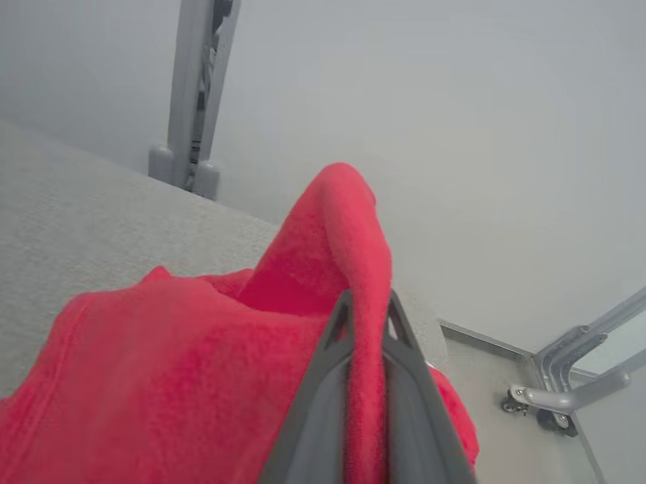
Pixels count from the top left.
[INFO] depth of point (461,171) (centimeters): 55.1
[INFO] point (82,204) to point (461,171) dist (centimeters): 51.1
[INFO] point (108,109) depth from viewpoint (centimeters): 57.4
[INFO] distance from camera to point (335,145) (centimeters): 56.4
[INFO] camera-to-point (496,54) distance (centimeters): 45.4
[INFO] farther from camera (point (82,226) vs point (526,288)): point (526,288)
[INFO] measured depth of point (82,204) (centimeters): 31.8
